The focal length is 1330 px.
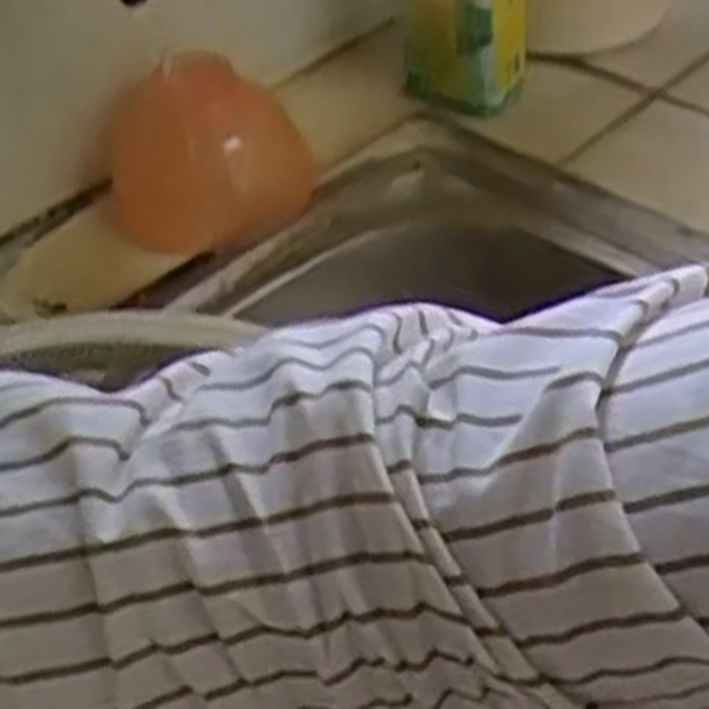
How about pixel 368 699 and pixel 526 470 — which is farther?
pixel 368 699

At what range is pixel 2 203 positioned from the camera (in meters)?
0.800

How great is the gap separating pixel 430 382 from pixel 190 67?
20.15 inches

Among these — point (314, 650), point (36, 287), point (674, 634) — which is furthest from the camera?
point (36, 287)

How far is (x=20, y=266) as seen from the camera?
0.798 metres

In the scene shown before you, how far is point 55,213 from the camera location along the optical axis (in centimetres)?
82.1

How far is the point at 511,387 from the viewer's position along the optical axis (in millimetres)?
258

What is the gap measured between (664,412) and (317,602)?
81mm

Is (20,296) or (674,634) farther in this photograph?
(20,296)

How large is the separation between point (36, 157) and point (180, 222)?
0.090 metres

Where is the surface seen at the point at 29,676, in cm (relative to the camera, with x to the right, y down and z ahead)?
(-6.6, 6.6, 27.4)

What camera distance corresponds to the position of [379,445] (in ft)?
0.856

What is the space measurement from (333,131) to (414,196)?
107mm

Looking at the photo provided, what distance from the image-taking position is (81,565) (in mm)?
269

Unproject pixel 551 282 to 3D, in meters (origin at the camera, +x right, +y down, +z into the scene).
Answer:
(0.118, -0.043, 0.798)

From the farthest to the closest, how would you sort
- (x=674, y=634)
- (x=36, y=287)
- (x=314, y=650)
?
1. (x=36, y=287)
2. (x=314, y=650)
3. (x=674, y=634)

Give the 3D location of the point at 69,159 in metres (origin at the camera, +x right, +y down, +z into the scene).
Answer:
(-0.167, -0.114, 0.809)

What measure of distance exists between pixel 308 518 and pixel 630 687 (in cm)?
7.1

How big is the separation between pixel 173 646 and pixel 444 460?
6.8cm

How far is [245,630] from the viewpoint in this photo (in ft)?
0.881

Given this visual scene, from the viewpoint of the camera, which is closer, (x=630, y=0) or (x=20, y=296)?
(x=20, y=296)

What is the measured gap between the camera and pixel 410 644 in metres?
0.263

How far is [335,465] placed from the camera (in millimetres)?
265
